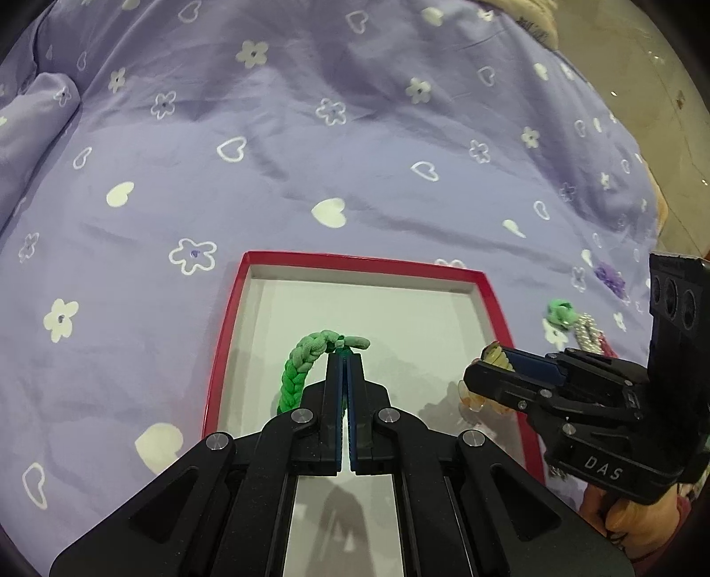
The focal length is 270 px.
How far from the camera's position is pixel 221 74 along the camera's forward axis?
0.246 metres

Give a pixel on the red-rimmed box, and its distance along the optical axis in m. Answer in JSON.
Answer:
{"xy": [222, 355], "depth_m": 0.154}

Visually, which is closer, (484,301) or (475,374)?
(475,374)

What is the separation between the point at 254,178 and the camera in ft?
0.875

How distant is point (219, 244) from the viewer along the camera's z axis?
0.716 feet

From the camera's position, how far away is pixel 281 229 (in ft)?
0.817

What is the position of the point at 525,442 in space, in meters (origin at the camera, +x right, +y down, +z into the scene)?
(0.144, 0.118, 0.156)

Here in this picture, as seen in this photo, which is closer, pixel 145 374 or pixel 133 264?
pixel 145 374

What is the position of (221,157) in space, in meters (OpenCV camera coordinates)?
(-0.138, -0.154, 0.265)

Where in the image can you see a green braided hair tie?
(295, 375)

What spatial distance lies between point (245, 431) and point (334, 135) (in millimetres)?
329

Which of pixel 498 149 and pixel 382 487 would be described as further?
pixel 498 149

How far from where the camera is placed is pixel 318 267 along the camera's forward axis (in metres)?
0.219

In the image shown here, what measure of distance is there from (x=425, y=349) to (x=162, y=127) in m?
0.403

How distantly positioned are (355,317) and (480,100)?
0.424m

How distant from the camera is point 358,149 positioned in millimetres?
307

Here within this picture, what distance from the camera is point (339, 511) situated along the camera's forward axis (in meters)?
0.125

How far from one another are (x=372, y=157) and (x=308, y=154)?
79 millimetres

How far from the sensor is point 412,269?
226mm
